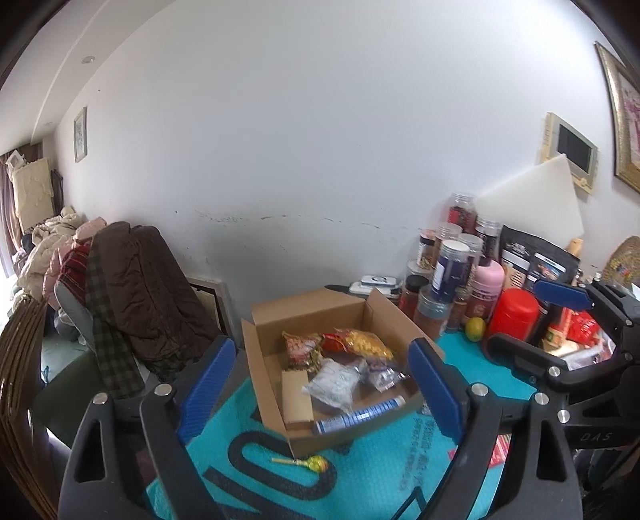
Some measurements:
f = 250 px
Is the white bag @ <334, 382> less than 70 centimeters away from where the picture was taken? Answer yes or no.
Yes.
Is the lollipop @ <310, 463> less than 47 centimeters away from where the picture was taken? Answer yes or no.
Yes.
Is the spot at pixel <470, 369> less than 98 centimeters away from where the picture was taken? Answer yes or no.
Yes.
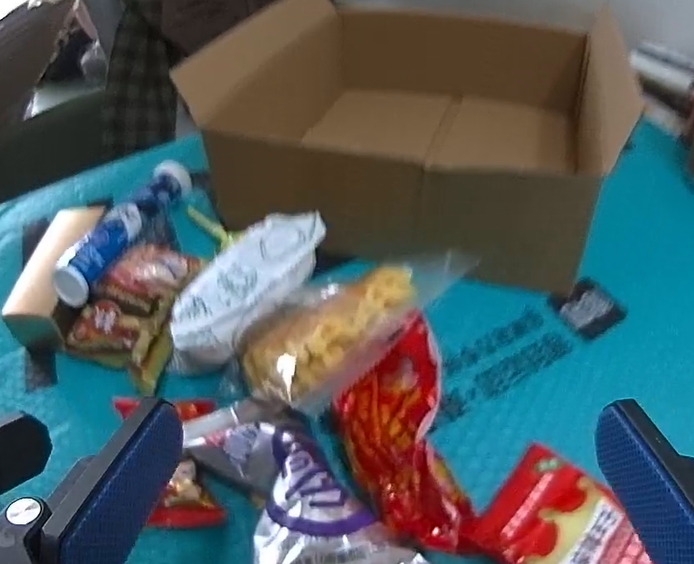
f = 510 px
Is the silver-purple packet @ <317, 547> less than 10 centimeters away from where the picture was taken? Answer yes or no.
No.
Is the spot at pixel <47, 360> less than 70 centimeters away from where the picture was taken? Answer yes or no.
Yes.
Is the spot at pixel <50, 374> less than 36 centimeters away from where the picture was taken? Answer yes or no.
Yes.
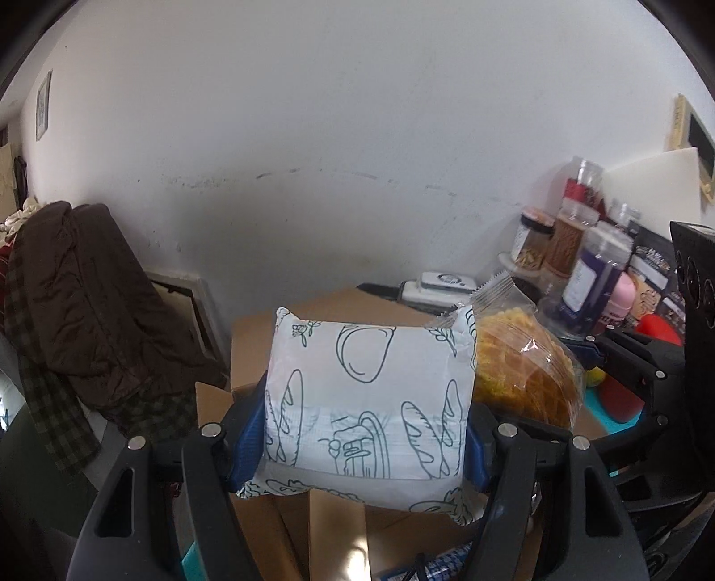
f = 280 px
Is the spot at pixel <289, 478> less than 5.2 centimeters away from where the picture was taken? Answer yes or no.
No.
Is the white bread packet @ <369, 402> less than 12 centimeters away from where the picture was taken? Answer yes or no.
Yes.
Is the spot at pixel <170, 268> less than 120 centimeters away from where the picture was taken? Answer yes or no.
Yes.
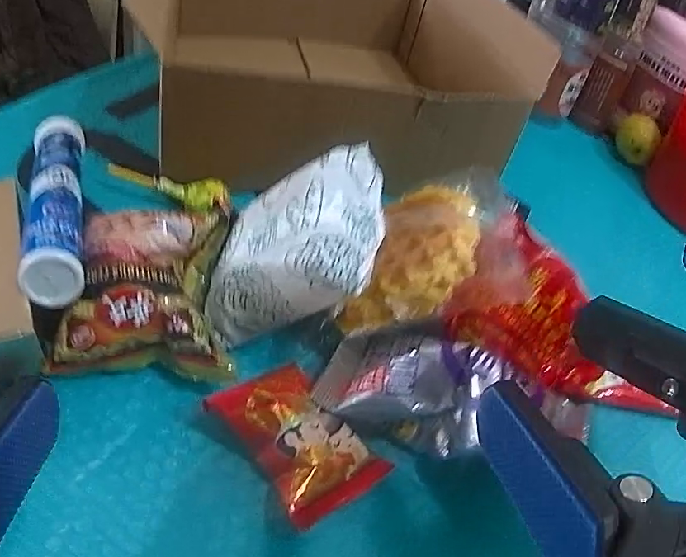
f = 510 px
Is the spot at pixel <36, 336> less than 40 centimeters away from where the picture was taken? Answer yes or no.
Yes.
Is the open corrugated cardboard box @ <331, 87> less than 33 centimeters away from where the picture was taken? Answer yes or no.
Yes.
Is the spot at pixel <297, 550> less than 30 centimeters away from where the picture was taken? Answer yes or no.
Yes.
